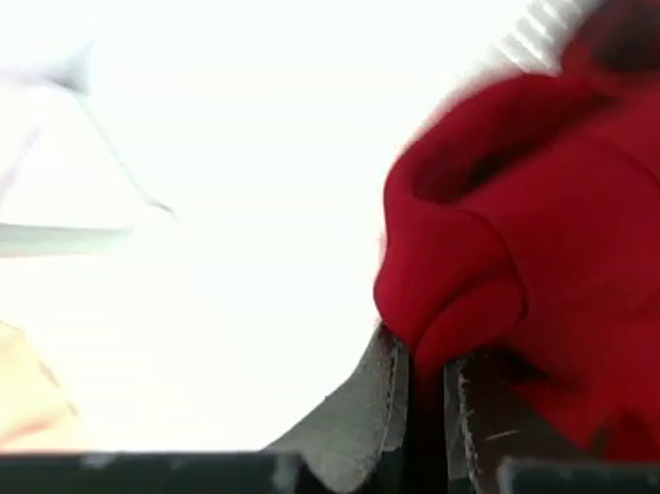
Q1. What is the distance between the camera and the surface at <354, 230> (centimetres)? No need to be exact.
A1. The surface at <354, 230> lies at roughly 57 cm from the camera.

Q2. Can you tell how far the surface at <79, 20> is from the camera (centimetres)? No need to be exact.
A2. In camera coordinates, the surface at <79, 20> has a depth of 67 cm.

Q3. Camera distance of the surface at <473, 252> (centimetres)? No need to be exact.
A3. The distance from the camera to the surface at <473, 252> comes out to 15 cm.

